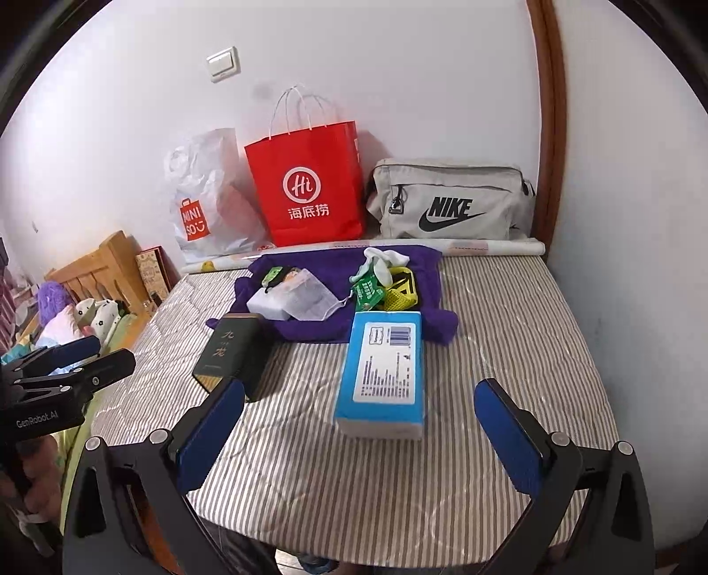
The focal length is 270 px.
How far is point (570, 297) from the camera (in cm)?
54.2
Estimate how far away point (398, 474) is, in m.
0.253
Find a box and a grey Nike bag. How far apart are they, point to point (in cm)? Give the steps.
Box: at (379, 402), depth ≈ 26.3 cm
Grey Nike bag: at (419, 198), depth ≈ 52.2 cm
Gap in the image plane ≈ 32.8 cm
Depth gap = 52.2 - 26.3 = 25.9 cm
Distance = √(gap in the image plane² + depth gap²) = √(32.8² + 25.9²) = 41.8 cm
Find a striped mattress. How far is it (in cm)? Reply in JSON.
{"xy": [288, 482], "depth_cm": 25.5}
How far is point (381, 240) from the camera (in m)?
0.550
